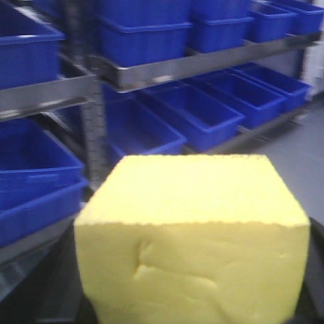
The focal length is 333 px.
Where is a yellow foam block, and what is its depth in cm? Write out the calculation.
Location: (192, 237)
Edge pixels: (75, 239), (309, 239)
Apparent span = 309 - 75 = 234 px
Real span ≈ 5.7 cm
Distance from the camera = focal length × real span / apparent span = 333 × 5.7 / 234 = 8.1 cm
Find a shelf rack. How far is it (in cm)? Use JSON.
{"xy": [144, 71], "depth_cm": 132.3}
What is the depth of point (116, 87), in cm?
126.8
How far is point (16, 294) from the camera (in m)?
0.077
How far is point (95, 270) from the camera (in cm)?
8.3
